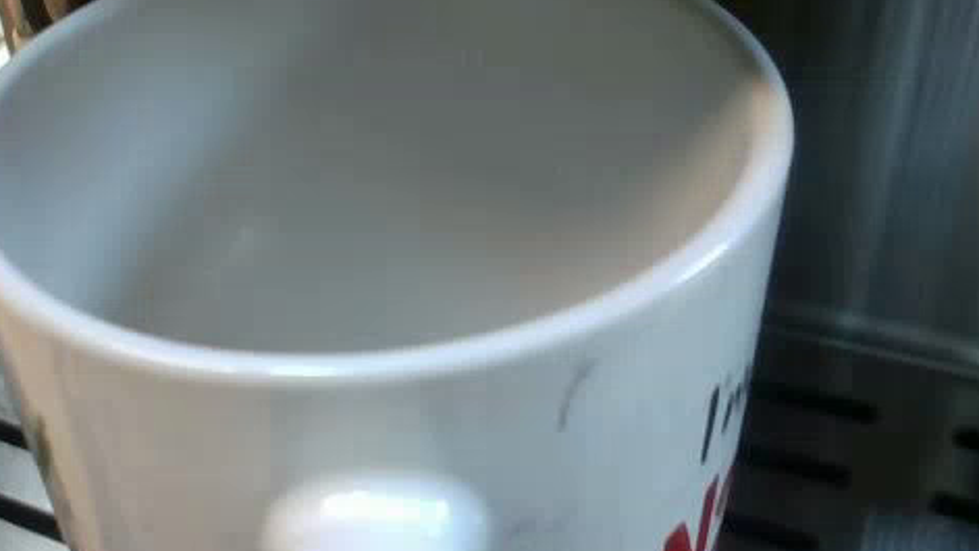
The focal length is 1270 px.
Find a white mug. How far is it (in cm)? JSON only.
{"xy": [364, 246], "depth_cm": 16.9}
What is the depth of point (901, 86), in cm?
19.1
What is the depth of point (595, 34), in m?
0.142
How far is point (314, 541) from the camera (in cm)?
9.8
